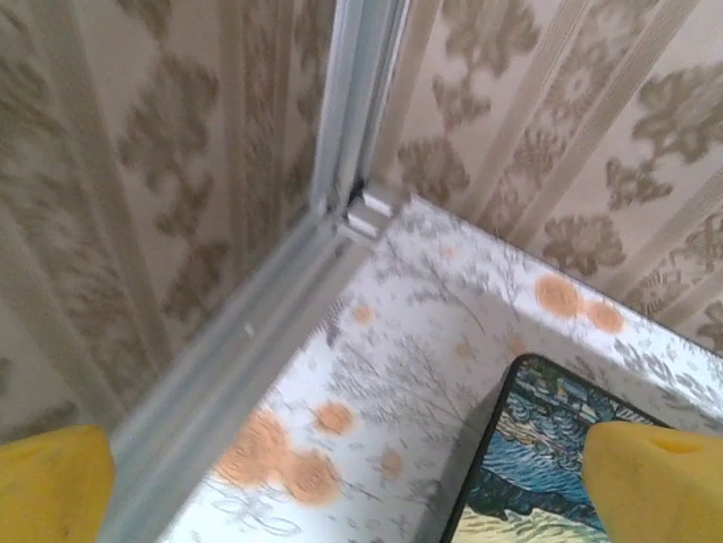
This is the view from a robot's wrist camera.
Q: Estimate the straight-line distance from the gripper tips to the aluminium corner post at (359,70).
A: 13.2 in
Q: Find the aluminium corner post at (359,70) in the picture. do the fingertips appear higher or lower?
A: lower
